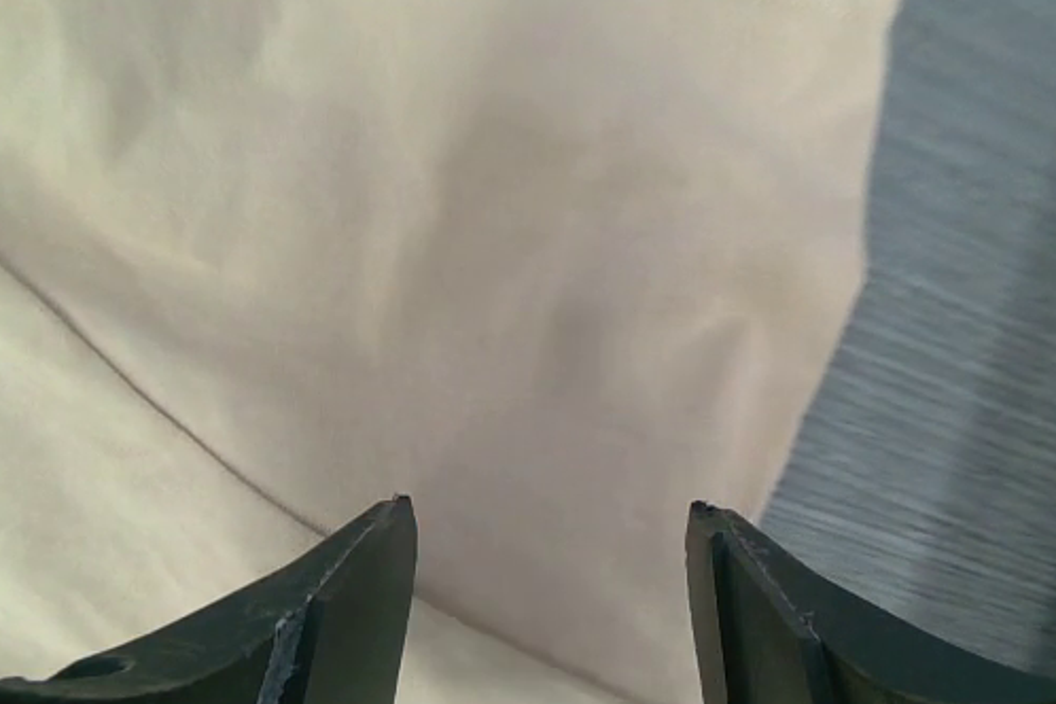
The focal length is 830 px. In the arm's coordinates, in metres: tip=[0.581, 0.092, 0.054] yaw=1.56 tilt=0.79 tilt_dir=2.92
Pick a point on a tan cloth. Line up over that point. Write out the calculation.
Tan cloth: pixel (295, 223)
Where the gripper would land: (525, 497)
Error right in the picture ~ -0.047 m
Error up in the picture ~ 0.057 m
Picture right, in the arm's axes = (cos(yaw), sin(yaw)) = (cos(1.56), sin(1.56)) = (0.011, 1.000)
Picture up, in the arm's axes = (-sin(yaw), cos(yaw)) = (-1.000, 0.011)
Move = error right * picture right + error up * picture up = -0.047 * (0.011, 1.000) + 0.057 * (-1.000, 0.011) = (-0.058, -0.046) m
New position = tip + move = (0.581, 0.092) + (-0.058, -0.046) = (0.523, 0.046) m
Distance to move = sqrt((-0.058)**2 + (-0.046)**2) = 0.074 m
Lined up already (within 0.02 m)? 0.074 >= 0.02, so no
